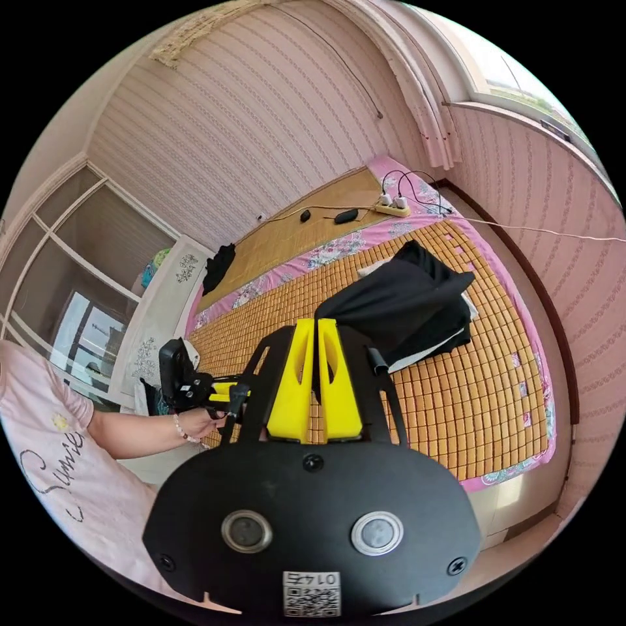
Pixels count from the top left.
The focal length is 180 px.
point (455, 387) z-depth: 0.336 metres
point (304, 201) distance to camera: 1.238 metres
point (468, 244) range from camera: 0.435 metres
Euclidean distance point (468, 244) to point (374, 191): 0.633 metres
distant one of point (345, 178), point (374, 191): point (345, 178)
camera-to-point (269, 293) distance: 0.914 metres
